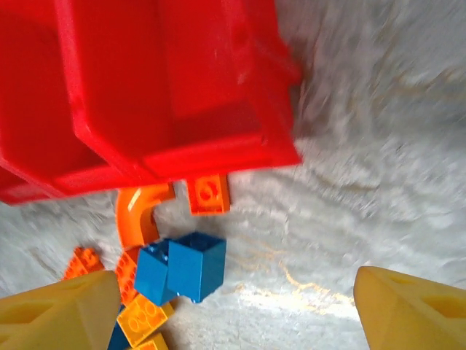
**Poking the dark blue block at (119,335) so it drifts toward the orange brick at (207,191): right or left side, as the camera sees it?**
left

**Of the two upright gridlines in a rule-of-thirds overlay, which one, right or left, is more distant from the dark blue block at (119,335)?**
right

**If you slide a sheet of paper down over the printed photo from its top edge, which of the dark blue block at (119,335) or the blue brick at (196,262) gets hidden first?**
the blue brick

